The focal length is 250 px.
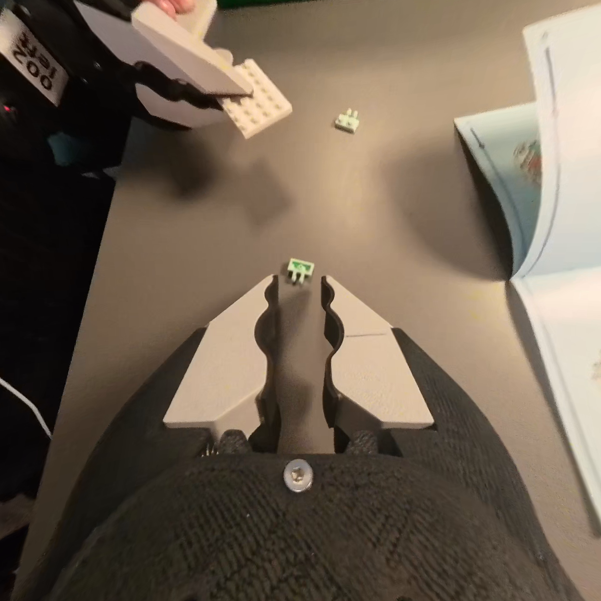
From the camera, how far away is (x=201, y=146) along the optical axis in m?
0.21

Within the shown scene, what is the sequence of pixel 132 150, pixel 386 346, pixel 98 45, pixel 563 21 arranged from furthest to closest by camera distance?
pixel 132 150, pixel 98 45, pixel 563 21, pixel 386 346

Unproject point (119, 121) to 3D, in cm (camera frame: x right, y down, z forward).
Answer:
(-21.0, -20.8, 29.2)

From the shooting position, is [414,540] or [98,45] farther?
[98,45]

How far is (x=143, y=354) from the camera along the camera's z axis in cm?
17.2

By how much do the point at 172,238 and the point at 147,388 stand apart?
5.85 inches

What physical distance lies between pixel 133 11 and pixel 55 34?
0.261 feet

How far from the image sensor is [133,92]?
18.0cm

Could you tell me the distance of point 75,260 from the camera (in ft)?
0.72

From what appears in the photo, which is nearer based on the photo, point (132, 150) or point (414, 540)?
point (414, 540)

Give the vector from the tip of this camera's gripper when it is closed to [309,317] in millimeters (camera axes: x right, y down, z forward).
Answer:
(6, 25, 8)

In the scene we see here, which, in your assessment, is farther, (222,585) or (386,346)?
(386,346)

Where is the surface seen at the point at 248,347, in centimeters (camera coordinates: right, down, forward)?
(-1.8, 1.6, 8.6)

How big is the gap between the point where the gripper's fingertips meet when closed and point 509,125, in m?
0.17

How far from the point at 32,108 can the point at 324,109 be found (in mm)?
204

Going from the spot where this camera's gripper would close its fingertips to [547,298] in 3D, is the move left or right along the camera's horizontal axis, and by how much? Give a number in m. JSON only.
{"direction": "right", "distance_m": 0.138}

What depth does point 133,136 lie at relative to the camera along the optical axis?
0.724ft

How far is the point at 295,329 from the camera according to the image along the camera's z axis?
0.16m

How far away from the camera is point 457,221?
161 millimetres

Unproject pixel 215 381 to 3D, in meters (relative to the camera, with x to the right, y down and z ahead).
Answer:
(-0.025, 0.024, 0.074)

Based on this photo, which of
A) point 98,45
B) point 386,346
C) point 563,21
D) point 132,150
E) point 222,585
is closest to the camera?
point 222,585

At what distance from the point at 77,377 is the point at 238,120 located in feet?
0.65

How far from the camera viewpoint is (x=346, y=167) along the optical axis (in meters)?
0.18

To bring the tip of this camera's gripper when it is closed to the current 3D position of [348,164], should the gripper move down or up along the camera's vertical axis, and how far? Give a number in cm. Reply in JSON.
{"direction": "up", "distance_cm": 8.5}

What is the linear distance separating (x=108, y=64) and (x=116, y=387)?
0.694 feet

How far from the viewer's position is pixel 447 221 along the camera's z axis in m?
0.16

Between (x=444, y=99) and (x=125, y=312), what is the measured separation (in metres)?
0.28
